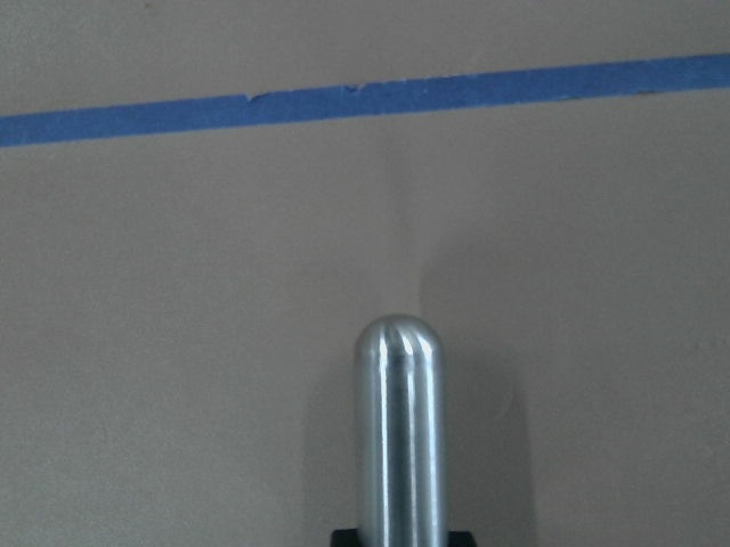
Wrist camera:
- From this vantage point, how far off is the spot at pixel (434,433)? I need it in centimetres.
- About 15.1cm.
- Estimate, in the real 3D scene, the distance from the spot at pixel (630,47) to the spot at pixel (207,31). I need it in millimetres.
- ~128mm
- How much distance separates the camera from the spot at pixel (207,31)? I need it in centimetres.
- Looks like 16.4cm.
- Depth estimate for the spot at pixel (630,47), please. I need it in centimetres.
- The camera is 15.7cm from the spot at pixel (630,47).
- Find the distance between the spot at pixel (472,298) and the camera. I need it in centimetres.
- About 16.8cm.
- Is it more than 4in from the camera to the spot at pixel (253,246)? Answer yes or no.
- yes
